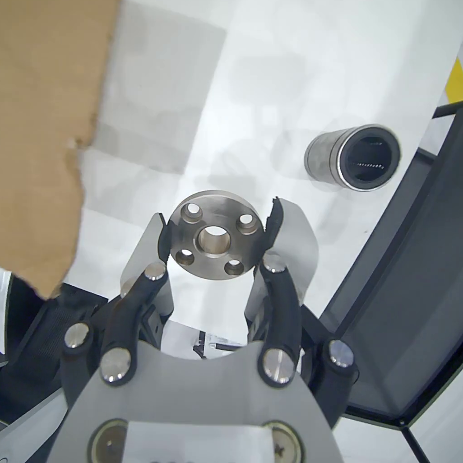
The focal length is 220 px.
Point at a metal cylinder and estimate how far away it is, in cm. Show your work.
Position in the image: (359, 159)
Endpoints: (346, 128), (358, 190)
Size in the image = sqrt((358 - 346)^2 + (190 - 128)^2) = 63 px
Real size: about 4.9 cm
Distance from the camera = focal length * real size / size in the image = 220 * 4.9 / 63 = 17.1 cm
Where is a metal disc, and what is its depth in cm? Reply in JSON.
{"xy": [230, 219], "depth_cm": 11.6}
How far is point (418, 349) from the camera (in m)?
0.499
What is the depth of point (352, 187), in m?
0.166
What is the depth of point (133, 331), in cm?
6.9
